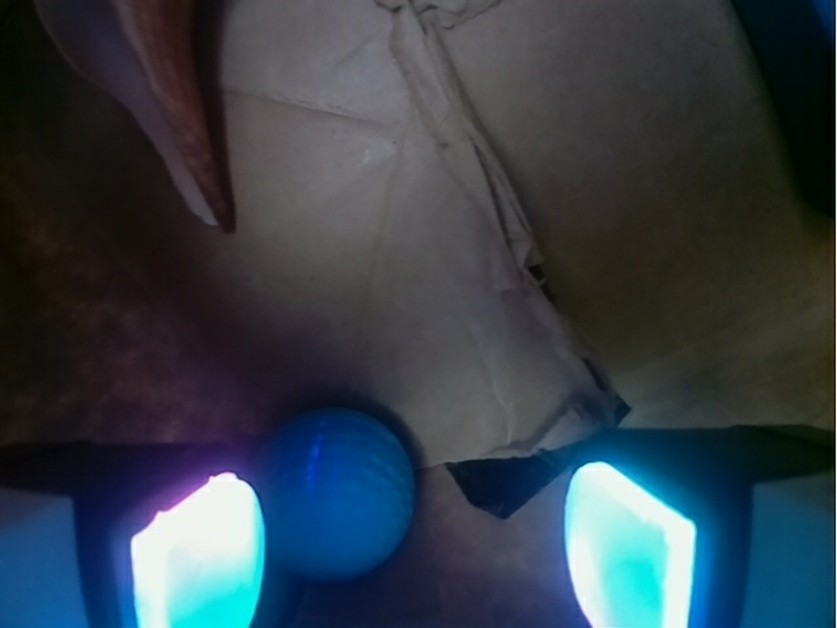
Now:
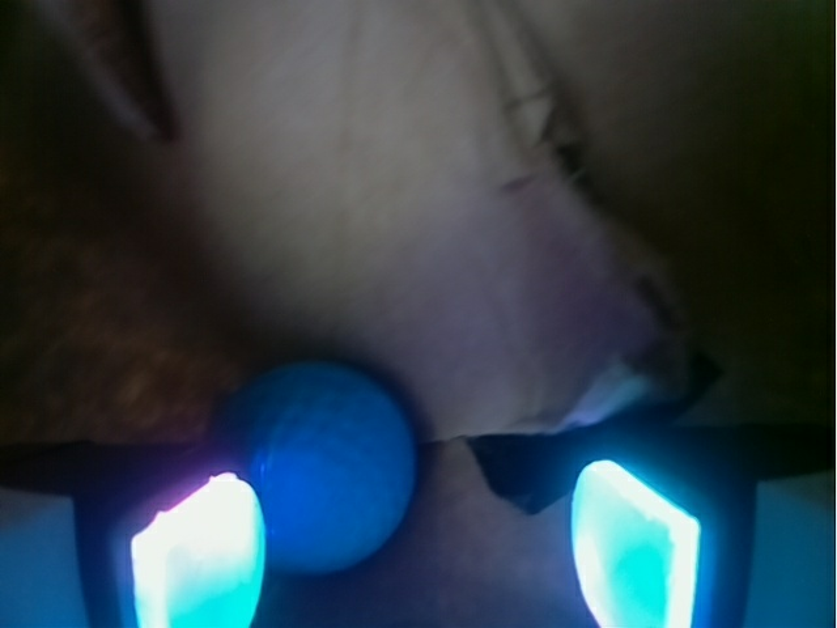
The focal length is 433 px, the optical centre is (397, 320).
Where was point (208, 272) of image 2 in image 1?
[244, 333]
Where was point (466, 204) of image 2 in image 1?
[465, 297]
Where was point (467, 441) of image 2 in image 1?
[448, 467]
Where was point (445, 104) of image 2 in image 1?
[458, 231]
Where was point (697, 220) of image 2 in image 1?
[618, 315]
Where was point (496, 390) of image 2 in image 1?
[476, 428]
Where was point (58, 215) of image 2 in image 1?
[105, 278]
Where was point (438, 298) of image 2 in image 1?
[437, 361]
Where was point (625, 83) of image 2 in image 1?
[579, 228]
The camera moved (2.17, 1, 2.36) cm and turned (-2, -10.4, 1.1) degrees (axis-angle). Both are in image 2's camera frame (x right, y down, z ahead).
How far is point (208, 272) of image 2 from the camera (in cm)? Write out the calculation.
Same point in image 1: (244, 333)
Lens distortion: small
Without the rotation = (244, 333) rotated by (2, 10.4, -1.1) degrees = (328, 320)
Shift in x = 328 - 208 = 120 px
Pixels from centre = 328 - 397 = -69 px
Depth = (focal length · move right - pixels from centre · move ahead) / shift = (433 · 2.17 - (-69) · 2.36) / 120 = (939.61 - (-162.84)) / 120 = 1102.45 / 120 = 9.2 cm
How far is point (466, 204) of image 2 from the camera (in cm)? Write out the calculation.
Same point in image 1: (465, 297)
Lens distortion: small
Without the rotation = (465, 297) rotated by (2, 10.4, -1.1) degrees = (549, 278)
Shift in x = 549 - 466 = 83 px
Pixels from centre = 549 - 397 = 152 px
Depth = (focal length · move right - pixels from centre · move ahead) / shift = (433 · 2.17 - 152 · 2.36) / 83 = (939.61 - 358.72) / 83 = 580.89 / 83 = 7.0 cm
